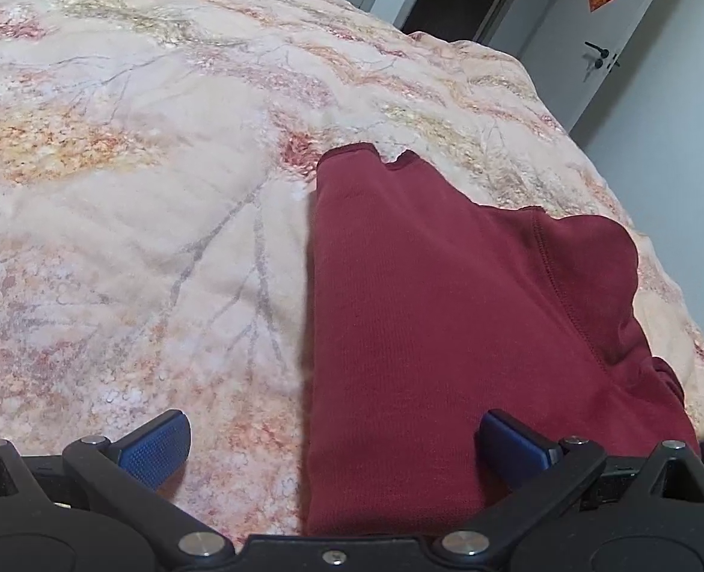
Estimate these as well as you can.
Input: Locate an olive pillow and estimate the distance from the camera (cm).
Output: I'd need a view that shows the olive pillow, and this one doesn't.
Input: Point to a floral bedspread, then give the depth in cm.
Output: (88, 191), 22.1 centimetres
